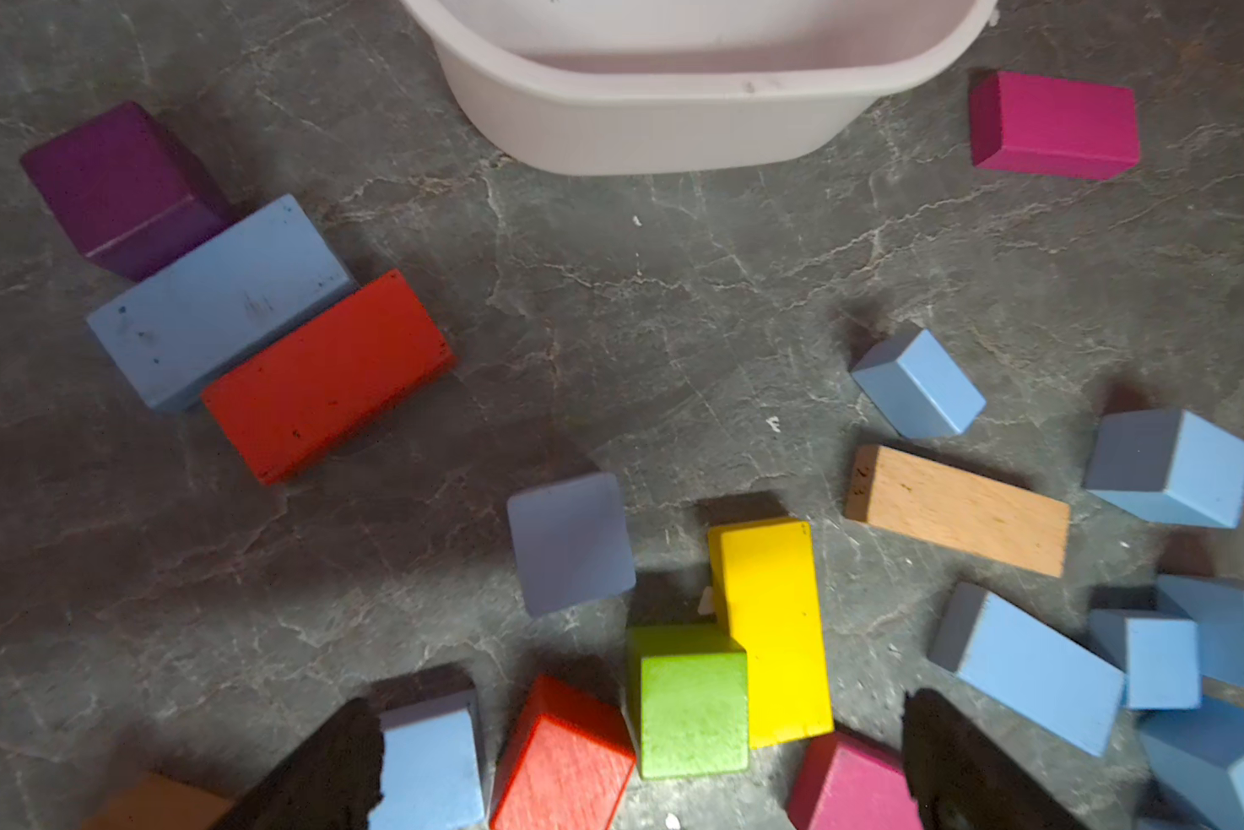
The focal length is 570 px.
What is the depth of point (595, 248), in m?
0.191
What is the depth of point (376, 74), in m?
0.183
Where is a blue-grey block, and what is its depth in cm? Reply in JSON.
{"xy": [196, 321], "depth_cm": 15.4}
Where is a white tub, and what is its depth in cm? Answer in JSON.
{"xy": [651, 32], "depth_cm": 19.9}
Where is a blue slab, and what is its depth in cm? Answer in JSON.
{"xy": [1231, 764], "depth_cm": 18.4}
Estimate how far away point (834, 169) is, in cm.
21.0
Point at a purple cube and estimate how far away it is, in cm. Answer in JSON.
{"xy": [134, 198], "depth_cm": 14.1}
